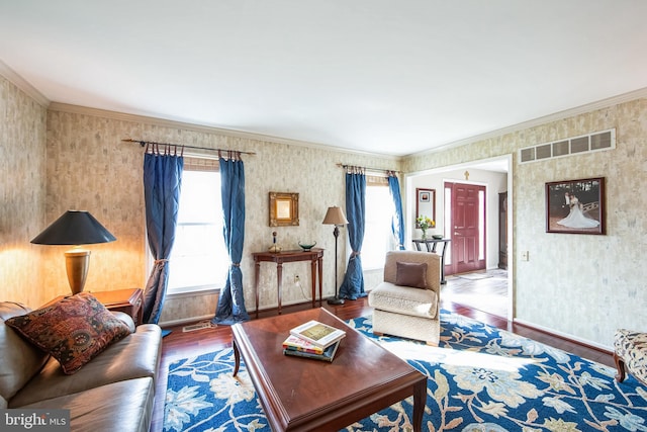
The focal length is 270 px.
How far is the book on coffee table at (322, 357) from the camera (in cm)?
172.0
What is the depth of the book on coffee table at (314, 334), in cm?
187.5
